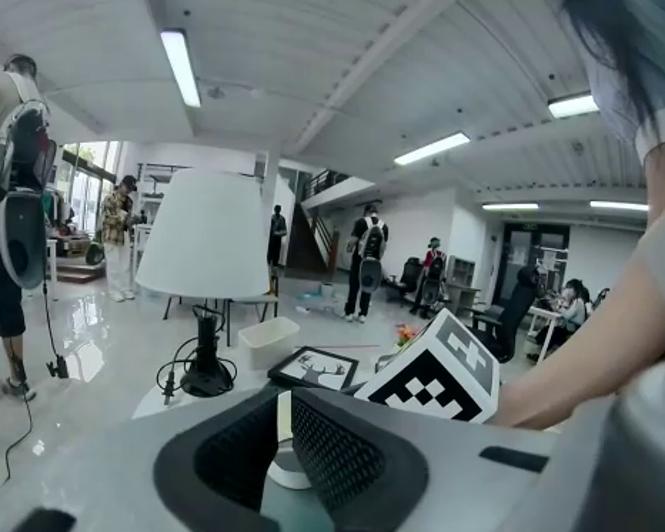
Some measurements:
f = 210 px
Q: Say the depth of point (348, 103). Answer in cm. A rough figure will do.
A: 245 centimeters
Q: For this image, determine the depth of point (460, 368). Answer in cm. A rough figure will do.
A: 11 centimeters
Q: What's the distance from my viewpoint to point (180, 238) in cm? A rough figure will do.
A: 22 centimeters
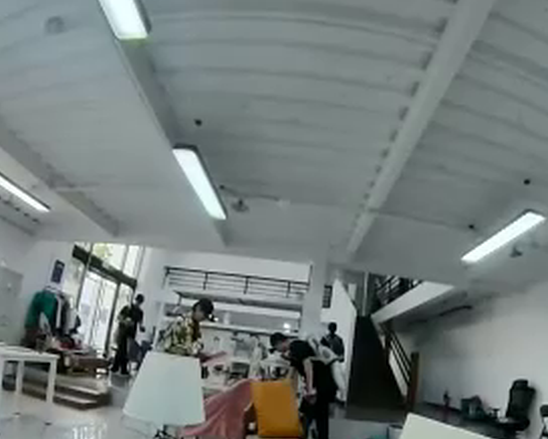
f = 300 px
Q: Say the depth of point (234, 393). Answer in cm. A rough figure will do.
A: 221 centimeters
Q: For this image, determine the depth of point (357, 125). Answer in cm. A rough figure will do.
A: 240 centimeters
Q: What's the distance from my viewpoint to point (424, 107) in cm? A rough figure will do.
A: 191 centimeters
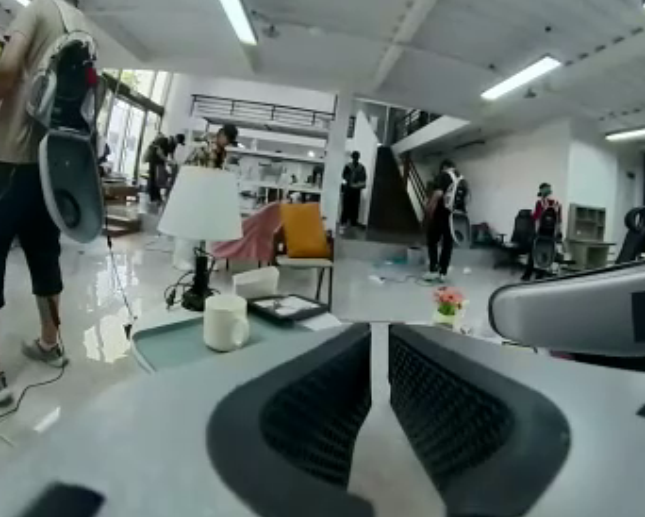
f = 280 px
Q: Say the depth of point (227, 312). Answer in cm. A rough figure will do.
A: 55 centimeters
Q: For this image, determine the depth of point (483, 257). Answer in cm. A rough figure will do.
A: 457 centimeters
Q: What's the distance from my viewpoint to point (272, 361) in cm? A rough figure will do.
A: 9 centimeters
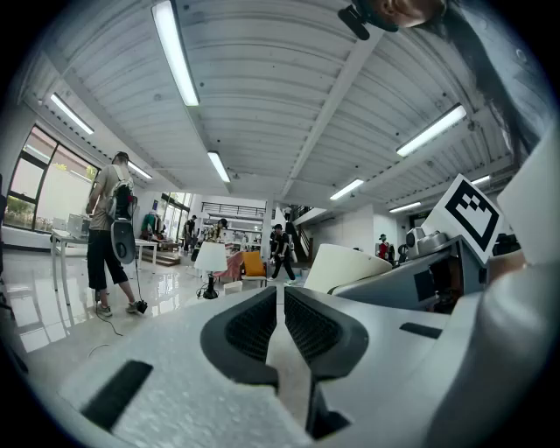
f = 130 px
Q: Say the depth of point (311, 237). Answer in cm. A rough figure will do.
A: 544 centimeters
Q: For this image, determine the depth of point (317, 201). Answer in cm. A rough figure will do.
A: 478 centimeters
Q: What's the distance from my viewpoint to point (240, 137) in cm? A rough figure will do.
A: 210 centimeters
